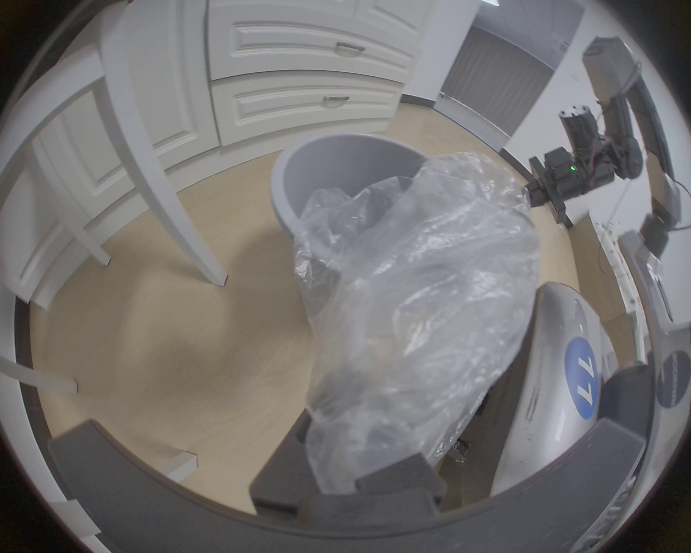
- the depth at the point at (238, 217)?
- Looks like 39.0 cm.
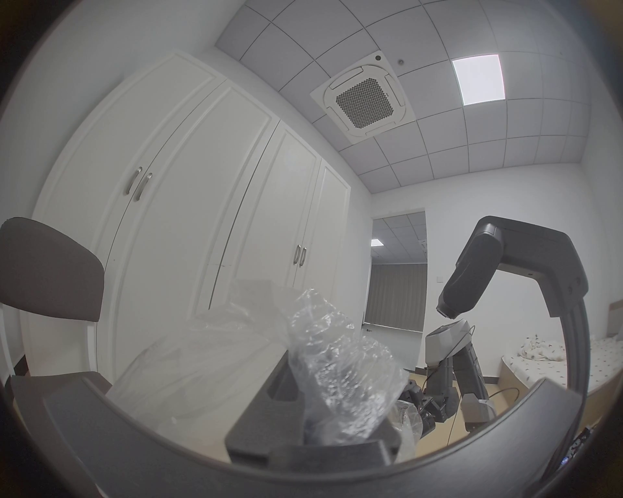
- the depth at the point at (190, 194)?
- Looks like 53.8 cm.
